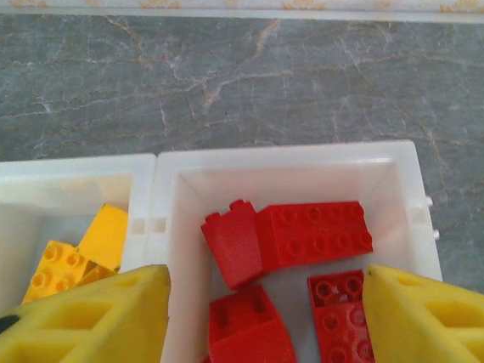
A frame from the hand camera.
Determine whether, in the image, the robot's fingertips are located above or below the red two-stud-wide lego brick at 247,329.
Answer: above
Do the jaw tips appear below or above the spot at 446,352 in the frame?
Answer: above
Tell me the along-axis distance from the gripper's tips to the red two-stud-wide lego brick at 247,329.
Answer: 2.6 cm
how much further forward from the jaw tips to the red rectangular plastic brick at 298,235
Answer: 6.8 cm
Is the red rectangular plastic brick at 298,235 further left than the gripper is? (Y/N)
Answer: N
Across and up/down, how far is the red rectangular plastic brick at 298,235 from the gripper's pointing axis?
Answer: right 1.6 cm; down 3.9 cm
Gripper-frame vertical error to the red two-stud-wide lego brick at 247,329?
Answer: down 5.6 cm
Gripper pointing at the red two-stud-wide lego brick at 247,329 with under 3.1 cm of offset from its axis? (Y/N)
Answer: N
